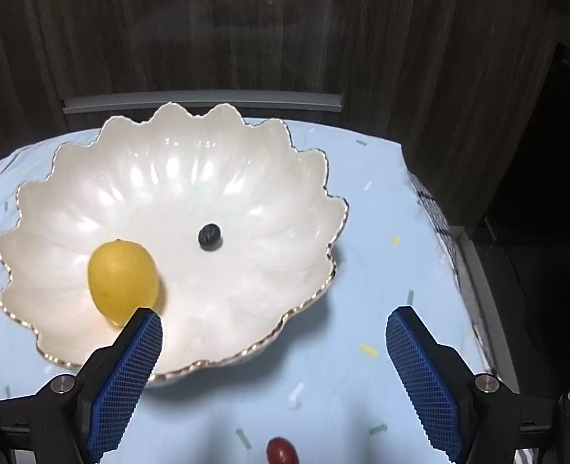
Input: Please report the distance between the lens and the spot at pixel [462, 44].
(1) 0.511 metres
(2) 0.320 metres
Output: 1
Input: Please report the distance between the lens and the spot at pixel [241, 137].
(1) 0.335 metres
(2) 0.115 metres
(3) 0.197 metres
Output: 1
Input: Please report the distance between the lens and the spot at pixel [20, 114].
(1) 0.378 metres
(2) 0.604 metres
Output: 2
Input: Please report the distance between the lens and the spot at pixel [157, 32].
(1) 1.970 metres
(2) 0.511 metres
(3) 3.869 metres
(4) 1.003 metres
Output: 2
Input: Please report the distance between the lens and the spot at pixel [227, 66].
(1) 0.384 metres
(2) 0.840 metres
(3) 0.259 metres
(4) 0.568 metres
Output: 4
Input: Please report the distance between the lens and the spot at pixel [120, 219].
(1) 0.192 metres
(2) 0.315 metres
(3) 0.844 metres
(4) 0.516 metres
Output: 2
